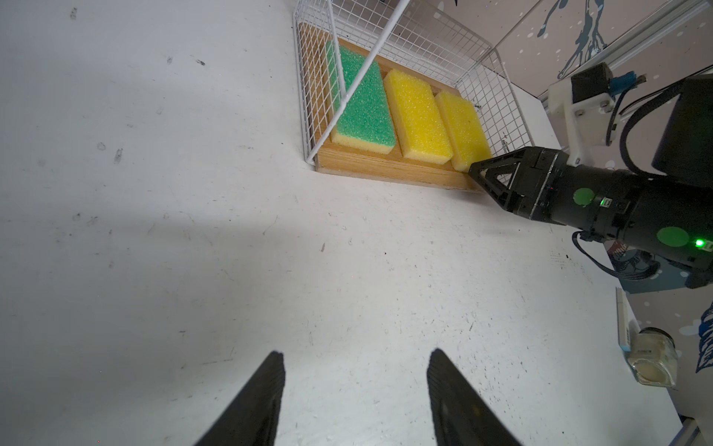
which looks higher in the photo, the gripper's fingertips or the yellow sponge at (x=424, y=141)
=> the yellow sponge at (x=424, y=141)
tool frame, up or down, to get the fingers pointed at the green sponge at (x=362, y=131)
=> up
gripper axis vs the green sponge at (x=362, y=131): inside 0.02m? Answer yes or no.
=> no
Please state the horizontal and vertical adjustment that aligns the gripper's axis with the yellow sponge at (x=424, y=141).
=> right 8.6cm; up 2.9cm
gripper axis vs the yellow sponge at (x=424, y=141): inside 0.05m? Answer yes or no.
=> no
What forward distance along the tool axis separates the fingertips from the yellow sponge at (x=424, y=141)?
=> roughly 24.2cm
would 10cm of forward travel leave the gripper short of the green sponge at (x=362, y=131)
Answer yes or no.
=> yes
